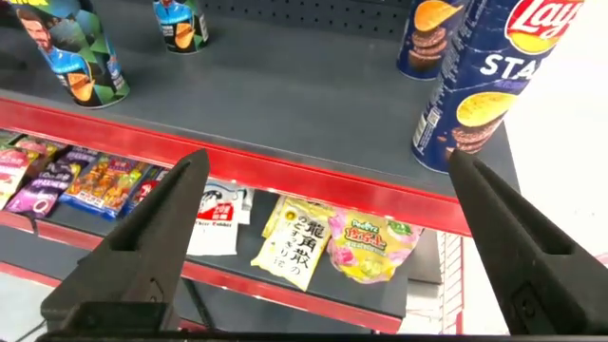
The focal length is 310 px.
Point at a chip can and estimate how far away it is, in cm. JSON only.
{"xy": [511, 29], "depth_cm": 20.4}
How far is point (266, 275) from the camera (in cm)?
67.2
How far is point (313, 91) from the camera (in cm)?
40.8
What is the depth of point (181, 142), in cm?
34.6
